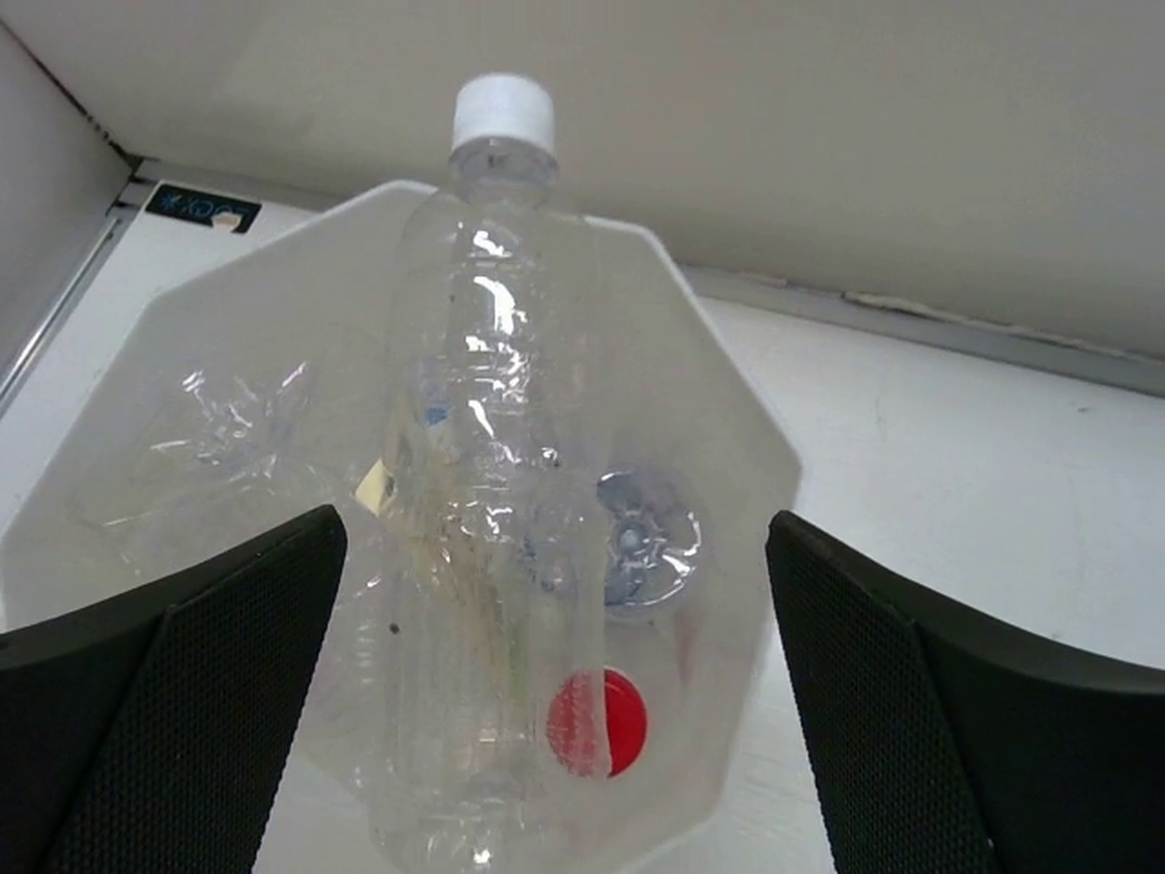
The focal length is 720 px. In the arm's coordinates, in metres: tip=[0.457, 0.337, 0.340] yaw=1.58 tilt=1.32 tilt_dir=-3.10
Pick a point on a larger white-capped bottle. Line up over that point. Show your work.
Larger white-capped bottle: pixel (496, 246)
Going straight down, the gripper lands at: (633, 688)
Gap right in the picture: about -0.026 m
Gap up in the picture: about 0.103 m
Picture right, in the arm's axes = (cos(yaw), sin(yaw)) = (cos(1.58), sin(1.58)) = (-0.009, 1.000)
Picture up, in the arm's axes = (-sin(yaw), cos(yaw)) = (-1.000, -0.009)
Move = gap right * picture right + gap up * picture up = -0.026 * (-0.009, 1.000) + 0.103 * (-1.000, -0.009) = (-0.103, -0.027) m
Goal = tip + move = (0.457, 0.337) + (-0.103, -0.027) = (0.354, 0.310) m
Length of the move = sqrt((-0.103)^2 + (-0.027)^2) = 0.106 m
Lined up before moving (within 0.02 m)? 0.106 >= 0.02, so no
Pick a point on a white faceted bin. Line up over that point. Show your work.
White faceted bin: pixel (310, 290)
Going straight down, the gripper lands at: (633, 688)
Gap right in the picture: about -0.087 m
Gap up in the picture: about 0.093 m
Picture right, in the arm's axes = (cos(yaw), sin(yaw)) = (cos(1.58), sin(1.58)) = (-0.009, 1.000)
Picture up, in the arm's axes = (-sin(yaw), cos(yaw)) = (-1.000, -0.009)
Move = gap right * picture right + gap up * picture up = -0.087 * (-0.009, 1.000) + 0.093 * (-1.000, -0.009) = (-0.092, -0.088) m
Goal = tip + move = (0.457, 0.337) + (-0.092, -0.088) = (0.365, 0.249) m
Length of the move = sqrt((-0.092)^2 + (-0.088)^2) = 0.127 m
Lined up before moving (within 0.02 m)? 0.127 >= 0.02, so no
